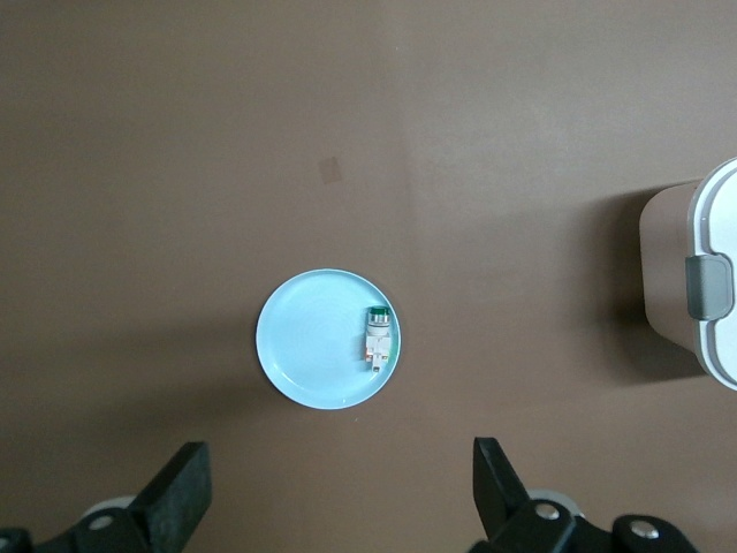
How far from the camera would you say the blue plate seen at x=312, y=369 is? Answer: 58.7 centimetres.
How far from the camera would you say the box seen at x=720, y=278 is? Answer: 42.8 centimetres.
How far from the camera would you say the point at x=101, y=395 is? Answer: 59.2 centimetres.
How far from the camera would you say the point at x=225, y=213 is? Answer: 56.5 centimetres.
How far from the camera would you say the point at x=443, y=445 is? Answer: 60.5 centimetres.
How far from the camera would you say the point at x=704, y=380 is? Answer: 59.7 centimetres.
